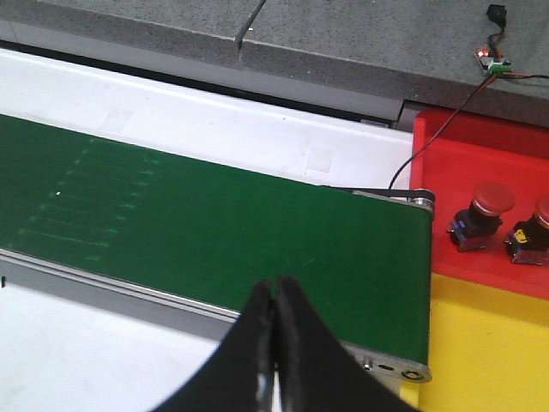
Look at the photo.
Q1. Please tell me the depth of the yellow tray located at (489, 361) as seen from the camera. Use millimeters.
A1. 376

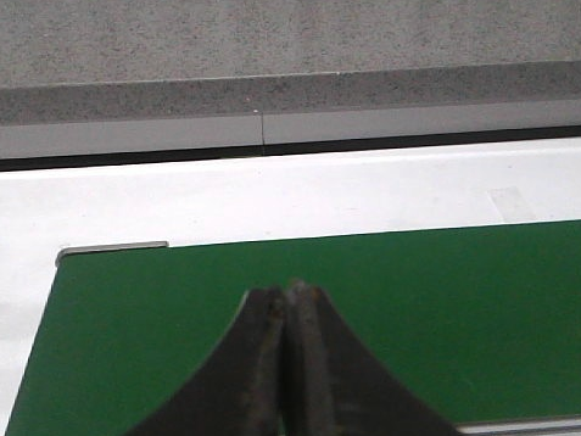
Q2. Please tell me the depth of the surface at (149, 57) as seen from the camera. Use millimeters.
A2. 590

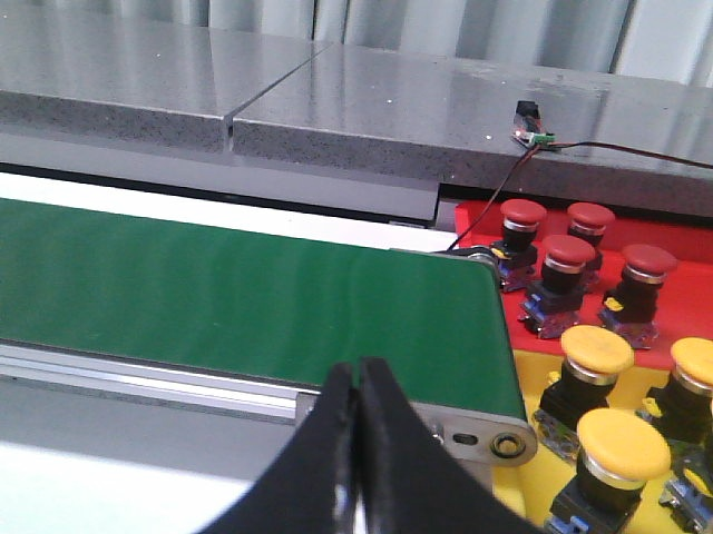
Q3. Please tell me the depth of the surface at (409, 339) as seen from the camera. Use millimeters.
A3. 300

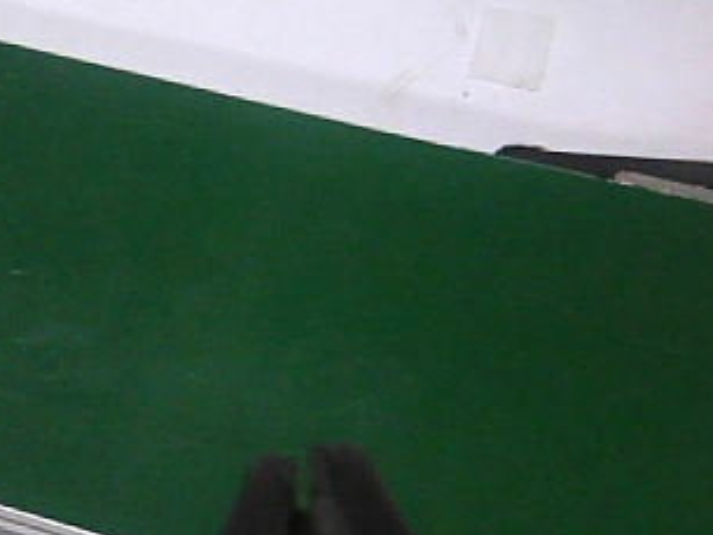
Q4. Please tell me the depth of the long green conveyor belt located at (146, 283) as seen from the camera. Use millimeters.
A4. 334

